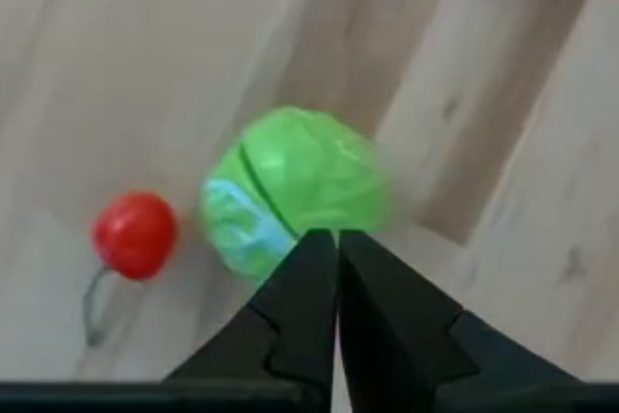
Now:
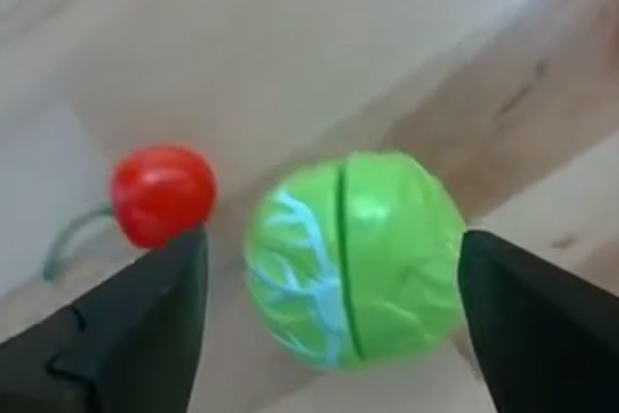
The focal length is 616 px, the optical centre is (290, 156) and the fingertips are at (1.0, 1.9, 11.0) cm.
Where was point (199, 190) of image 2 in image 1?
[157, 213]
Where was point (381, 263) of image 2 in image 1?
[294, 186]
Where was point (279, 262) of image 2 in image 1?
[229, 229]
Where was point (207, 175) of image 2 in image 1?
[157, 200]
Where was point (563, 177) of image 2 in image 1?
[422, 57]
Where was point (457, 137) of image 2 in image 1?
[327, 73]
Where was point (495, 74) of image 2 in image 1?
[325, 15]
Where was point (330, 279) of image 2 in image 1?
[266, 220]
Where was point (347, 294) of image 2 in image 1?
[284, 222]
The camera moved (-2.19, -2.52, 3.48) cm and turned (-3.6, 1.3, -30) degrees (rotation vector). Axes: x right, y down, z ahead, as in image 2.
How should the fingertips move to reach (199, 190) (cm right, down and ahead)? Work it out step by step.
Match in image 1: (157, 213)
Lens distortion: small
Corrected for the turn = (157, 213) rotated by (3.6, -1.3, 30) degrees = (142, 98)
Shift in y = 98 - 190 = -92 px
Pixels from centre = 98 - 156 = -58 px
Depth = (focal length × move down - pixels from centre × move ahead) / shift = (616 × (-2.52) - (-58) × 3.48) / (-92) = (-1552.32 - (-201.84)) / (-92) = -1350.48 / (-92) = 14.7 cm
Right of the camera = (x - centre x) × depth / focal length = (199 - 290) × 14.7 / 616 = -2.2 cm
Down from the camera = (y - centre y) × depth / focal length = (190 - 156) × 14.7 / 616 = 0.8 cm
Offset = (right, down, depth) - fingertips = (-2.2, 0.8, 14.7) - (1.0, 1.9, 11.0) = (-3.2, -1.1, 3.7) cm
Between the fingers? no
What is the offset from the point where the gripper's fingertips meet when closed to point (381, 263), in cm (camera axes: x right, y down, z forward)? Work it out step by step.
Match in image 1: (294, 186)
Lens distortion: small
Corrected for the turn = (294, 186) rotated by (3.6, -1.3, 30) degrees = (275, 143)
Shift in y = 143 - 263 = -120 px
Pixels from centre = 143 - 156 = -13 px
Depth = (focal length × move down - pixels from centre × move ahead) / shift = (616 × (-2.52) - (-13) × 3.48) / (-120) = (-1552.32 - (-45.24)) / (-120) = -1507.08 / (-120) = 12.6 cm
Right of the camera = (x - centre x) × depth / focal length = (381 - 290) × 12.6 / 616 = 1.9 cm
Down from the camera = (y - centre y) × depth / focal length = (263 - 156) × 12.6 / 616 = 2.2 cm
Offset = (right, down, depth) - fingertips = (1.9, 2.2, 12.6) - (1.0, 1.9, 11.0) = (0.9, 0.3, 1.6) cm
Between the fingers? maybe
